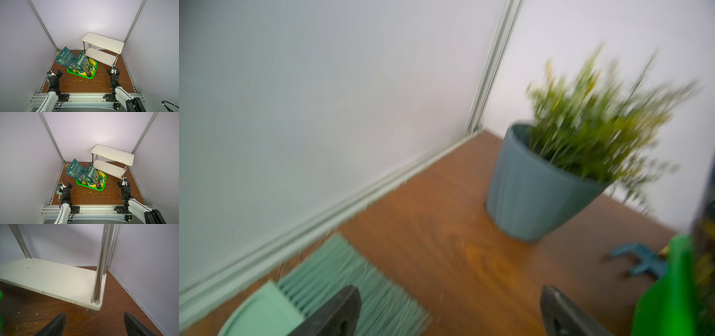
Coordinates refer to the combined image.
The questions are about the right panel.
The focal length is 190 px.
(1) sideways + vertical offset from gripper axis to the dustpan near (263, 311)
No need to be exact.
Solution: 6 inches left; 2 inches down
(2) Are my finger tips less than 11 inches off from the grey-blue pot near (526, 197)?
Solution: yes
(3) Within 2 inches, is the end effector aimed at the mint green brush near (353, 279)?
Solution: no
(4) depth of the mint green brush near (353, 279)
No need to be exact.
Solution: 7 inches
